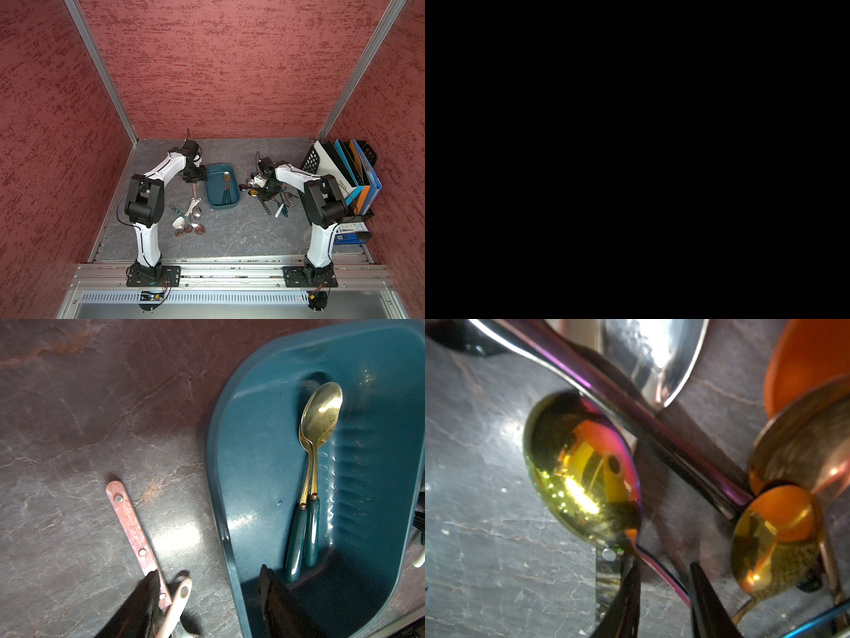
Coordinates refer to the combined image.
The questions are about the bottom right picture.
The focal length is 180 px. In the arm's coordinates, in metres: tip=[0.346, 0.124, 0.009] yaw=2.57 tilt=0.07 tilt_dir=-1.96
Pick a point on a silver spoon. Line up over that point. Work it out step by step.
Silver spoon: pixel (660, 354)
Going straight down, the gripper lands at: (665, 578)
Gap right in the picture ≈ -0.003 m
Gap up in the picture ≈ 0.095 m
Picture right, in the arm's axes = (cos(yaw), sin(yaw)) = (cos(2.57), sin(2.57)) = (-0.841, 0.541)
Picture up, in the arm's axes = (-sin(yaw), cos(yaw)) = (-0.541, -0.841)
Move = gap right · picture right + gap up · picture up = -0.003 · (-0.841, 0.541) + 0.095 · (-0.541, -0.841) = (-0.049, -0.082) m
Target = tip + move = (0.346, 0.124) + (-0.049, -0.082) = (0.297, 0.042) m
Distance to move = √((-0.049)² + (-0.082)²) = 0.096 m
Lined up already (within 0.02 m)? 0.096 ≥ 0.02, so no
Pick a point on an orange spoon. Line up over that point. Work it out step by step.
Orange spoon: pixel (839, 361)
Going straight down, the gripper lands at: (665, 578)
Gap right in the picture ≈ 0.052 m
Gap up in the picture ≈ 0.093 m
Picture right, in the arm's axes = (cos(yaw), sin(yaw)) = (cos(2.57), sin(2.57)) = (-0.841, 0.541)
Picture up, in the arm's axes = (-sin(yaw), cos(yaw)) = (-0.541, -0.841)
Move = gap right · picture right + gap up · picture up = 0.052 · (-0.841, 0.541) + 0.093 · (-0.541, -0.841) = (-0.094, -0.050) m
Target = tip + move = (0.346, 0.124) + (-0.094, -0.050) = (0.252, 0.074) m
Distance to move = √((-0.094)² + (-0.050)²) = 0.106 m
Lined up already (within 0.02 m)? 0.106 ≥ 0.02, so no
